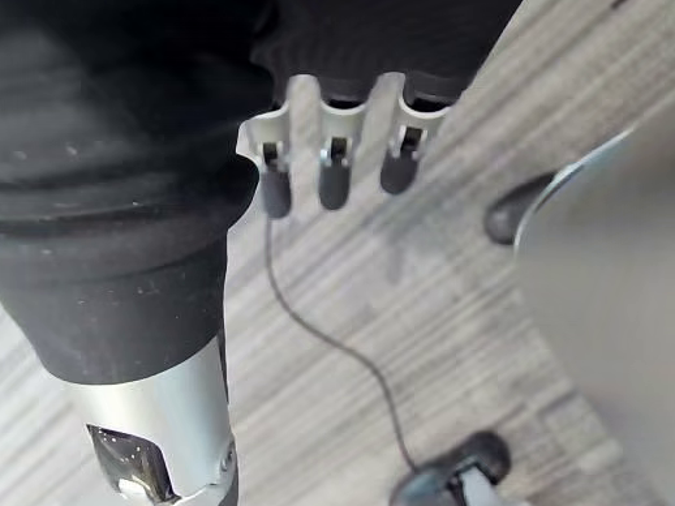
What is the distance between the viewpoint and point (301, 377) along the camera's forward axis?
1.877 feet

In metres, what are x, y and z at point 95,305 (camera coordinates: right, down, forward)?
(-0.038, 0.008, 0.059)

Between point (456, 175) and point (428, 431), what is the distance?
0.35 metres

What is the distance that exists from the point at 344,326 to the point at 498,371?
0.691ft

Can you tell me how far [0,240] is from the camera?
0.175ft

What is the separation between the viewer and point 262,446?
0.59 metres

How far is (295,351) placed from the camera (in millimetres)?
572

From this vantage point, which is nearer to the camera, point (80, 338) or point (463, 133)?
point (80, 338)

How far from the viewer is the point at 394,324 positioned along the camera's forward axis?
1.769 ft

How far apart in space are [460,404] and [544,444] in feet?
0.37

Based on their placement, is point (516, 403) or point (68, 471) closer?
point (516, 403)

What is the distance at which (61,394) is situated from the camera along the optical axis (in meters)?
0.67

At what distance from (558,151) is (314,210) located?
1.041ft

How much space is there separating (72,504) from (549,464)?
81.7 cm

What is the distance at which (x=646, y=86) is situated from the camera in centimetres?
46.9

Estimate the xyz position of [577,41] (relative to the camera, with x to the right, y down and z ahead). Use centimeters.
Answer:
(28.9, -25.5, 48.3)

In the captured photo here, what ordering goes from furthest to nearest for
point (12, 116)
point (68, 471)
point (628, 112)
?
1. point (68, 471)
2. point (628, 112)
3. point (12, 116)

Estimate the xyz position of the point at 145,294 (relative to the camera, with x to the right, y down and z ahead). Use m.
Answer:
(-0.031, 0.007, 0.061)

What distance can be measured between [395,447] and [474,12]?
56.0 cm

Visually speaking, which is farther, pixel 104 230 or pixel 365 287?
pixel 365 287

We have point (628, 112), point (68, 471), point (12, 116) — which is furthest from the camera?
point (68, 471)

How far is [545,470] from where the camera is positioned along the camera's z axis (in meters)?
0.51

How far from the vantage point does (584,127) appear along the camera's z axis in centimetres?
48.4
